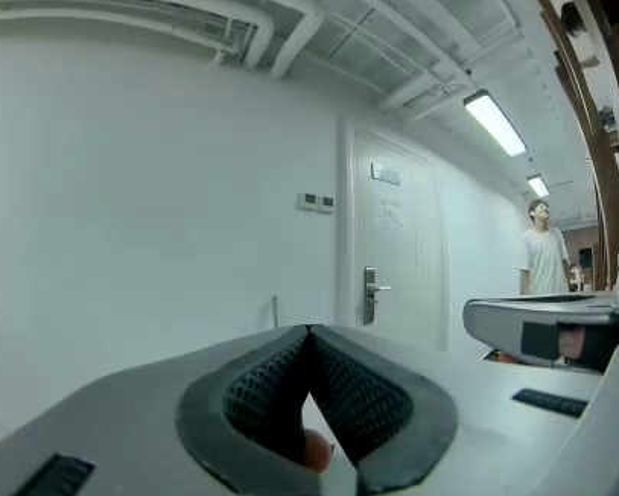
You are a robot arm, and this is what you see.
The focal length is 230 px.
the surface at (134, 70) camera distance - 79.3 centimeters
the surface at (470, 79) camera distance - 114.9 centimeters
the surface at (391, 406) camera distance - 6.4 centimeters
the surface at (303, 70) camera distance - 132.0 centimeters
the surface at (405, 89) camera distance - 146.5 centimeters
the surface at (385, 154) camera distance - 170.5 centimeters
